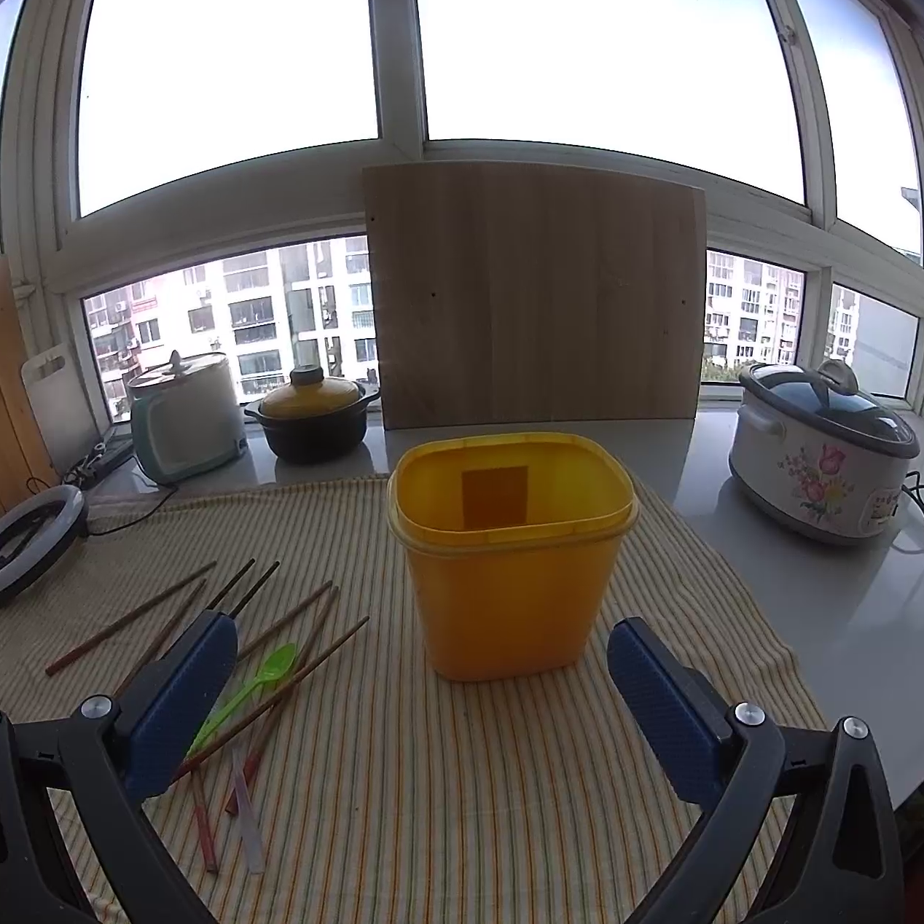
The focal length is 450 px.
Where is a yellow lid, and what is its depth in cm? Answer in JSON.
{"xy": [307, 396], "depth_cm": 59.0}
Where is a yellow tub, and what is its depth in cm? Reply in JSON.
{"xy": [494, 586], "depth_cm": 23.4}
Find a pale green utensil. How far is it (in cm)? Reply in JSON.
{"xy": [279, 662], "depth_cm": 31.2}
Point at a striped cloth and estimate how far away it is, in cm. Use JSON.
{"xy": [409, 793], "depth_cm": 22.4}
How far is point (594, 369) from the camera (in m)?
0.658
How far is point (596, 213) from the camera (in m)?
0.547
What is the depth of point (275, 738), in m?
0.259
